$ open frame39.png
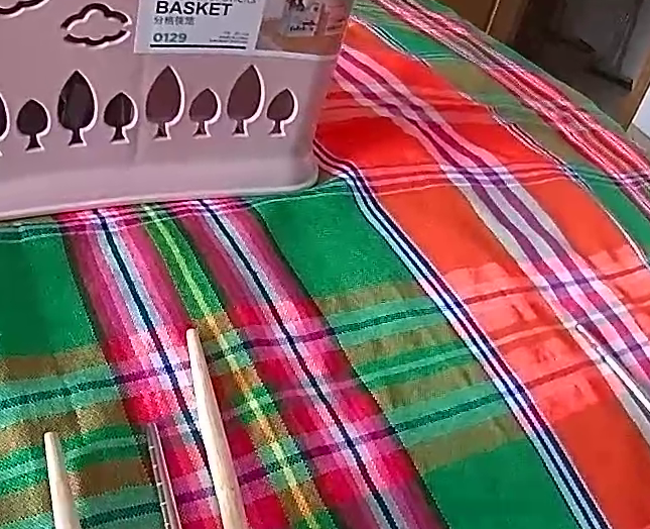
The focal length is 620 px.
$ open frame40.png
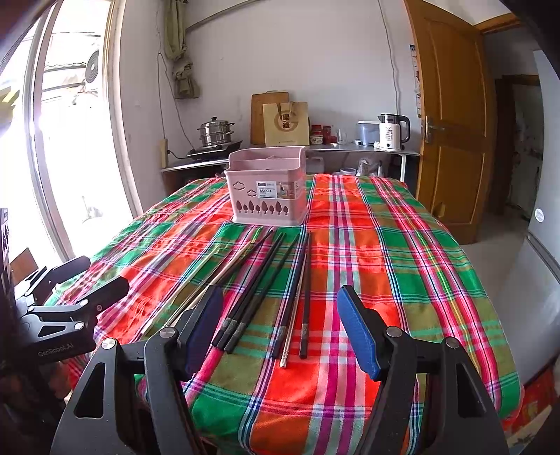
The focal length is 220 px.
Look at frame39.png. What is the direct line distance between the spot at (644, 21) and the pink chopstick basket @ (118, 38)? 4140 millimetres
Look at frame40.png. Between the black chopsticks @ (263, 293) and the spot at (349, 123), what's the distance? 1664 millimetres
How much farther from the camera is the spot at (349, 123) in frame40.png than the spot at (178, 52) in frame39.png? 1302 millimetres
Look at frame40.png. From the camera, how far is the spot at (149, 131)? 1253 millimetres
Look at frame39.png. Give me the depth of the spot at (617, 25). 3471 millimetres
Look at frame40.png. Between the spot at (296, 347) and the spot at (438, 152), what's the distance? 1509 millimetres
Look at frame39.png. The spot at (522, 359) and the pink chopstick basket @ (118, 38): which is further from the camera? The spot at (522, 359)
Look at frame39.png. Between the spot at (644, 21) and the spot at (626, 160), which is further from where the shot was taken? The spot at (644, 21)
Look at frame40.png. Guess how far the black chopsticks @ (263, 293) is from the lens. 259 millimetres
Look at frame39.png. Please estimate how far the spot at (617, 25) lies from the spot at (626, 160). 3863 millimetres
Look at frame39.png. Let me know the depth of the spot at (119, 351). 157 millimetres
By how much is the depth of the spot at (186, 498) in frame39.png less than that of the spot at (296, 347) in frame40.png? 59 millimetres
